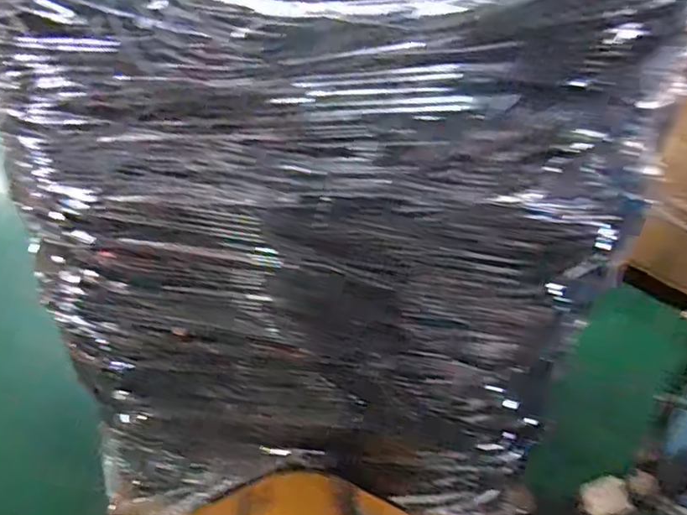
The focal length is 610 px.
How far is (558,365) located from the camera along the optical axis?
1280 millimetres

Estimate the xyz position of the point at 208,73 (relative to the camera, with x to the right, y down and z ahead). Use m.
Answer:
(-0.203, -0.266, 0.906)

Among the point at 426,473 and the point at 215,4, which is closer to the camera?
the point at 215,4

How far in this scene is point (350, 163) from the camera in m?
1.057

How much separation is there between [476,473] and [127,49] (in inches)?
43.26

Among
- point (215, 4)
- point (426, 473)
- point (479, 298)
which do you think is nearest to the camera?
point (215, 4)

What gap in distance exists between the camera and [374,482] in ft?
4.454

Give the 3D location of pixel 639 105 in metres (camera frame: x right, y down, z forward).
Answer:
(0.413, -0.210, 0.960)

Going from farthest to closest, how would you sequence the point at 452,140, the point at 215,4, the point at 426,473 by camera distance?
the point at 426,473 → the point at 452,140 → the point at 215,4

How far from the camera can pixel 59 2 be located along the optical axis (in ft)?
2.974

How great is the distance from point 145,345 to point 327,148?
1.829ft

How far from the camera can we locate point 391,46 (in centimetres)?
95.2

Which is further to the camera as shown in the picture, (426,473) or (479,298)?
(426,473)

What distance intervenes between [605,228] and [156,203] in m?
0.726

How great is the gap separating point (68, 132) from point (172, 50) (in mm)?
201

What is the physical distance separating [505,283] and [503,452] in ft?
1.443

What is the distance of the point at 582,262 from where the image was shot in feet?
3.508

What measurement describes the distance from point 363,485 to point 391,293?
0.490 meters

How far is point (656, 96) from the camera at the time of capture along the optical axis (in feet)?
3.176

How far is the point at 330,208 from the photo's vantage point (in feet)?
3.598

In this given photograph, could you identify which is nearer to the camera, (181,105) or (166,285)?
(181,105)

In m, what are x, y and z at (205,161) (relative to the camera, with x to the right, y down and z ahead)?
(-0.227, -0.153, 0.987)

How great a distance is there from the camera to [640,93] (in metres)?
0.956
